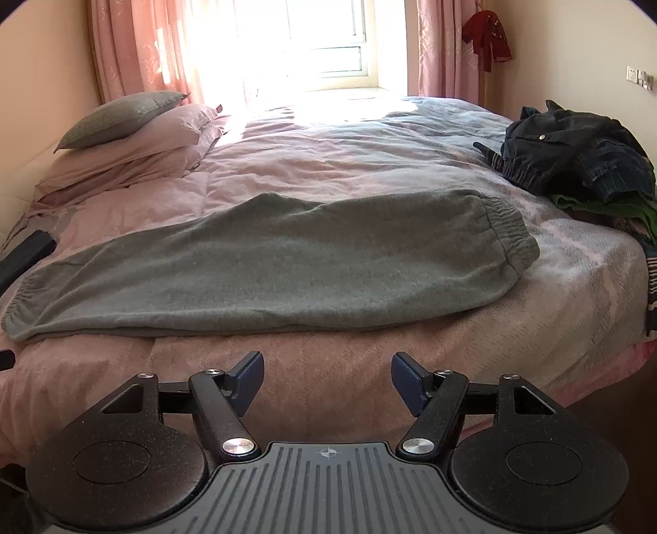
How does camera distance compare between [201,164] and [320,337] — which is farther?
[201,164]

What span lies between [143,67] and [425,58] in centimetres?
182.8

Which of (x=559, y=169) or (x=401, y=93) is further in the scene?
(x=401, y=93)

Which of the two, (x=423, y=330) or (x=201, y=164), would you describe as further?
(x=201, y=164)

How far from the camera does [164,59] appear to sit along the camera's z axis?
4.242 feet

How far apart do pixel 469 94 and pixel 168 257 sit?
2228 millimetres

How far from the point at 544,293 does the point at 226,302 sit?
0.371 metres

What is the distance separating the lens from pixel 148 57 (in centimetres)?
127.1

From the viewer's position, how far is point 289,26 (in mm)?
1863

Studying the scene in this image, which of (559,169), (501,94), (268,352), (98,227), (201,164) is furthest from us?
(501,94)

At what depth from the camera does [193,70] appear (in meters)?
1.423

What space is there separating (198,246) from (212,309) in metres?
0.150

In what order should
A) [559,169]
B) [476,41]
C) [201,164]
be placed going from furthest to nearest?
[476,41], [201,164], [559,169]

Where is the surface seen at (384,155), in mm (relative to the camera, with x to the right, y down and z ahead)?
(139, -329, 714)

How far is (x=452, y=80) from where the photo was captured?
1.650 meters

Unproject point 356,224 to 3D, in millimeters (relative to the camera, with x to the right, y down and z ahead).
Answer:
(38, -85, 412)

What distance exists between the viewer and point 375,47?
2085mm

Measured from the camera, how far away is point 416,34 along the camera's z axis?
4.891 ft

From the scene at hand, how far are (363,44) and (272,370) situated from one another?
287.8cm

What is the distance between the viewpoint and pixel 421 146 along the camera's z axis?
745 mm

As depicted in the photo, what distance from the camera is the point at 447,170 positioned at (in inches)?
22.74

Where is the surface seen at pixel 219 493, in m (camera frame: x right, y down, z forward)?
(-0.020, 0.037, 0.044)

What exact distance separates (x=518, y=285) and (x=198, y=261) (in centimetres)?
41.0
